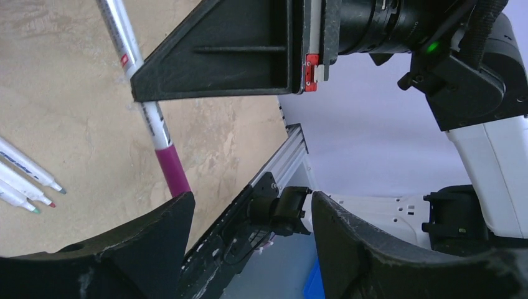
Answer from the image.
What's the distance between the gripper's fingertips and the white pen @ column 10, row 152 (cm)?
27.6
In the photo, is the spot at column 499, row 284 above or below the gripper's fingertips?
below
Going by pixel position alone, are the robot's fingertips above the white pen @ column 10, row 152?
no
